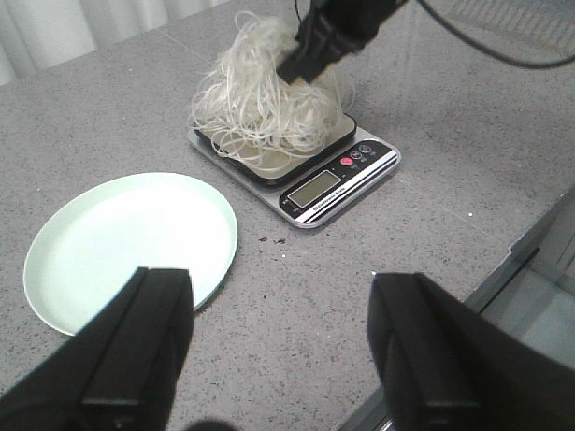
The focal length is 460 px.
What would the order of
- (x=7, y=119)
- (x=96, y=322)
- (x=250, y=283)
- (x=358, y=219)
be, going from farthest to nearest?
(x=7, y=119) > (x=358, y=219) > (x=250, y=283) > (x=96, y=322)

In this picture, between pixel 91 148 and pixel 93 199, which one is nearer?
pixel 93 199

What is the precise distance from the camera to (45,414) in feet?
0.22

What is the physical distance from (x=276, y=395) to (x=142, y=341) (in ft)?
0.88

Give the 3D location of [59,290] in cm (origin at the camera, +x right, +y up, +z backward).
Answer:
(-18.9, -6.2, -38.4)

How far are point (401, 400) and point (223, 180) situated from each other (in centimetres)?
40.8

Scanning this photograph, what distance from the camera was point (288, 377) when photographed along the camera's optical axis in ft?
1.12

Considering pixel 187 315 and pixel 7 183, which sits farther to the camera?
pixel 7 183

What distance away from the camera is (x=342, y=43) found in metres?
0.36

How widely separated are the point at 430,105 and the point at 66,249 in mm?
436

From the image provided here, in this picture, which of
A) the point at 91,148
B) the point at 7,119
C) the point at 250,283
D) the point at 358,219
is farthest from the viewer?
the point at 7,119

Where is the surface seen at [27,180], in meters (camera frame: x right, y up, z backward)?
(-0.284, 0.038, -0.502)

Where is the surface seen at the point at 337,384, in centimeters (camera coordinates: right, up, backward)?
(3.5, -12.0, -33.5)

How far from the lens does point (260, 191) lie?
0.44 metres

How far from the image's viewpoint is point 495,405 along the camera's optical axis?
0.07 meters

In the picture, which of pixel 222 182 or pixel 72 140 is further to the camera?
pixel 72 140

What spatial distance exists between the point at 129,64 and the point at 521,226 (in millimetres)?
560

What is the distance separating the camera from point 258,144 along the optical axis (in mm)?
457

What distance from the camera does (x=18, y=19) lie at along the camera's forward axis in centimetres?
64.4

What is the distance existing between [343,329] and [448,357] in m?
0.28

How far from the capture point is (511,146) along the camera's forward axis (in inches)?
19.79

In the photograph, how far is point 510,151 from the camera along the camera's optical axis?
497 mm

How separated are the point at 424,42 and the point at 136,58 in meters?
0.43
